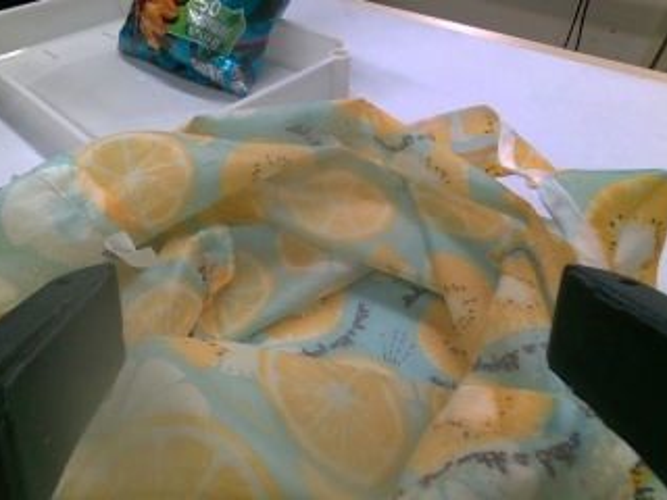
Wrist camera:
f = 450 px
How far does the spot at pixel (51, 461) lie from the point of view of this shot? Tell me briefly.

The distance from the camera to the spot at pixel (51, 461) is 0.064 m.

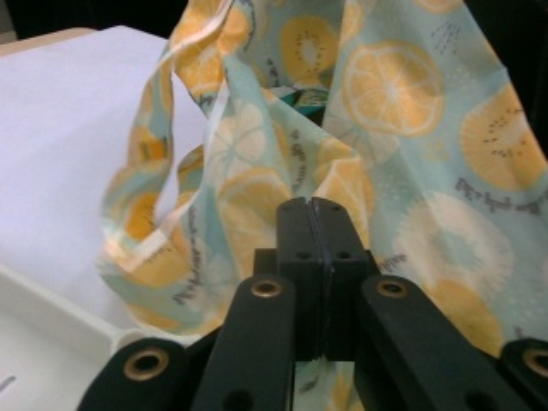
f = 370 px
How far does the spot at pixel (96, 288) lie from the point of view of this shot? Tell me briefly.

The distance from the camera to the spot at pixel (96, 288) is 0.205 m.

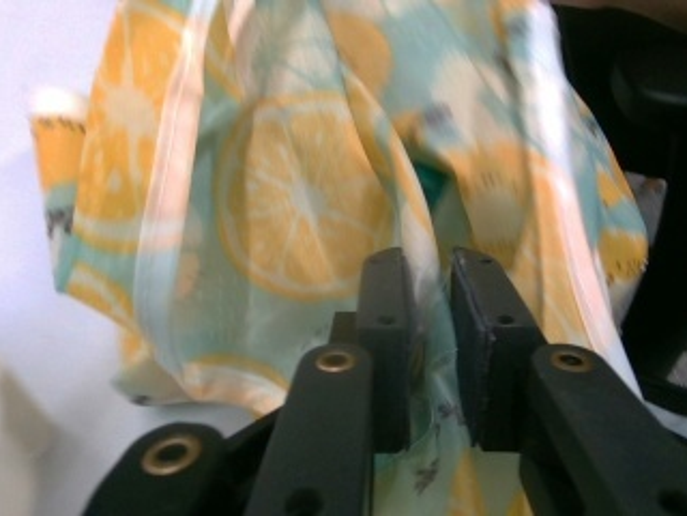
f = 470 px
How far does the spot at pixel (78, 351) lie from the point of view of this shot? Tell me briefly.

The distance from the camera to the spot at pixel (78, 351) is 0.171 m.

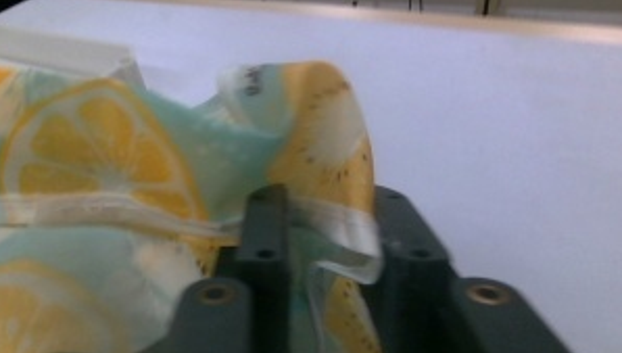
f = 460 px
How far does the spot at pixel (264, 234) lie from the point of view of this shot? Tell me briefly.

The distance from the camera to the spot at pixel (264, 234) is 0.081 m.

